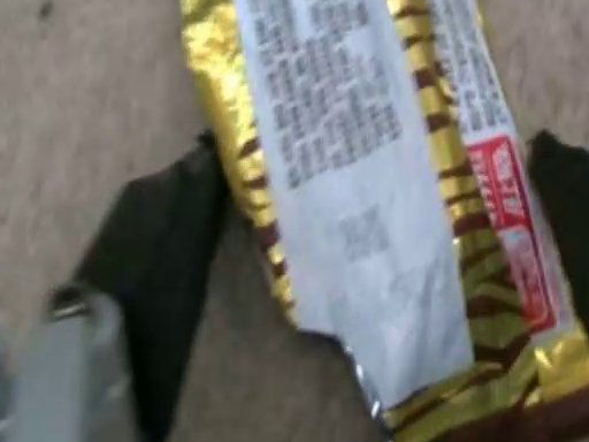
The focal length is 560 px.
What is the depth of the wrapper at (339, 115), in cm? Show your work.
True size ≈ 6.0 cm
Opposite edges: (221, 154), (492, 66)
Size in the image = √((492 − 221)² + (154 − 66)²) = 285 px
Distance from the camera = focal length × true size / size in the image = 560 × 6.0 / 285 = 11.8 cm
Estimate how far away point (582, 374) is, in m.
0.107
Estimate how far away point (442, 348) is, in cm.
10.0
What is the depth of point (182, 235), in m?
0.097
